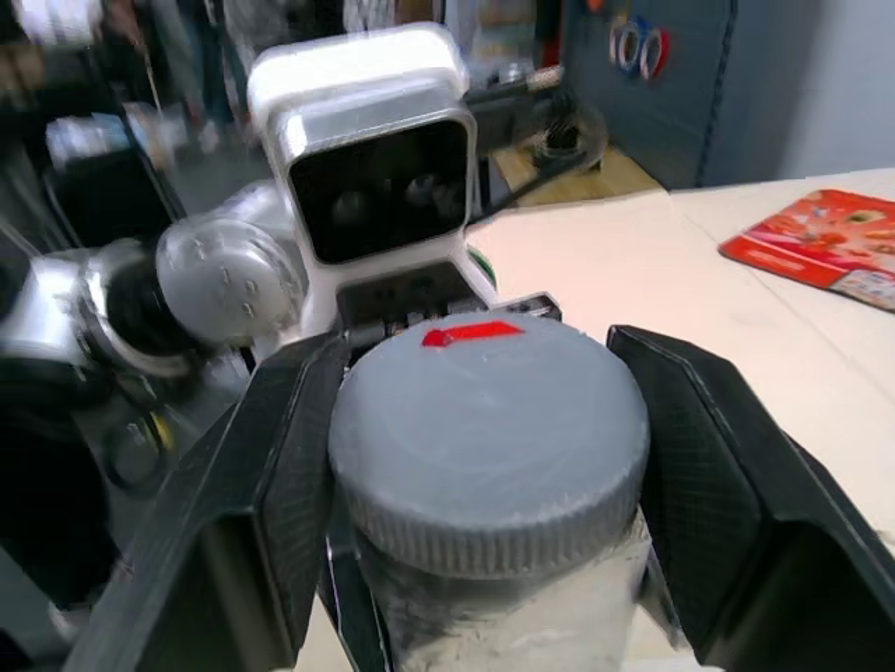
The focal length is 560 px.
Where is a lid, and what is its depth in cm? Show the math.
Location: (488, 443)
Edge pixels: (330, 445), (646, 445)
Size in pixels = 646 - 330 = 316 px
Physical size ≈ 4.4 cm
Distance from the camera = focal length · physical size / size in pixels = 560 · 4.4 / 316 = 7.8 cm
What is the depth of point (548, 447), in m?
0.074
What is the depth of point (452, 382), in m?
0.085
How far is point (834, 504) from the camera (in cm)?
5.8
